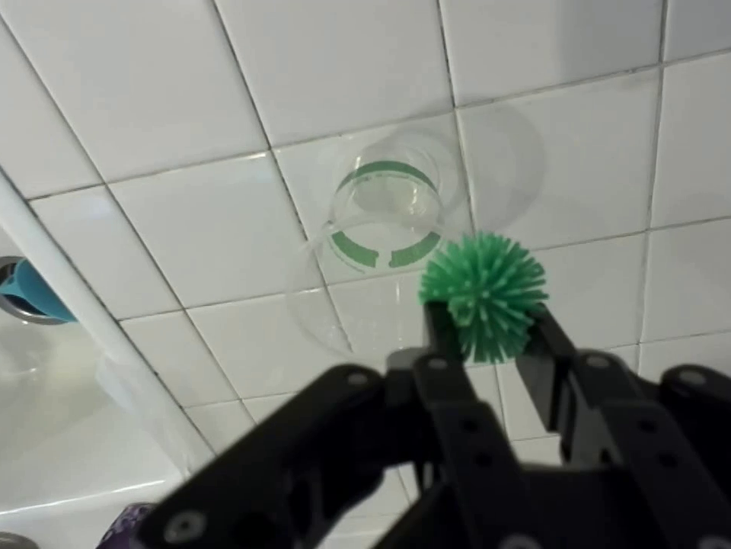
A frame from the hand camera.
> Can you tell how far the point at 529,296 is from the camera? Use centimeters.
16.4 centimeters
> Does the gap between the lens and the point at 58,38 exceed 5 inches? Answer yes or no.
yes
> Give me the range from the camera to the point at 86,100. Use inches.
12.8 inches
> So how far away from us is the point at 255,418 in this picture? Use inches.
20.2 inches
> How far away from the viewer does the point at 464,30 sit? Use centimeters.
29.0 centimeters
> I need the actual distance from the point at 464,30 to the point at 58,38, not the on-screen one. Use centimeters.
21.6 centimeters
